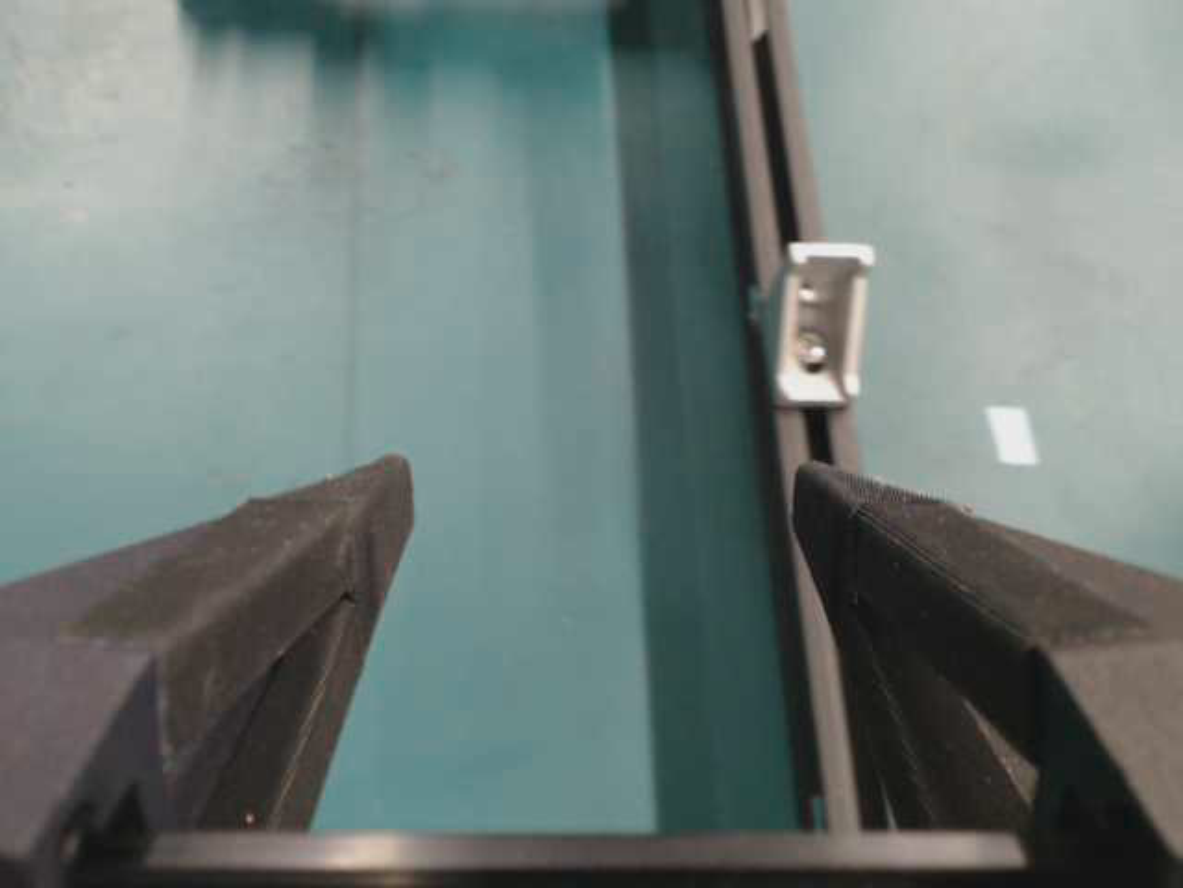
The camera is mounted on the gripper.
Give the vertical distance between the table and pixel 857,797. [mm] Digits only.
33
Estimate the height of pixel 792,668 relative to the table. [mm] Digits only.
27
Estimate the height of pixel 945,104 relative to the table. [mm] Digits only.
0
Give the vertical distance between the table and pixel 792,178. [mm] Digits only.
35
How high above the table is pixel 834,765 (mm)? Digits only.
34
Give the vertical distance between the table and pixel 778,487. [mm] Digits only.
31
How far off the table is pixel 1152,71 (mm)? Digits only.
0
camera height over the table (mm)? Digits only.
265
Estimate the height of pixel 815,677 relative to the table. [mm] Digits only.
34
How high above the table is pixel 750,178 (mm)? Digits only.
34
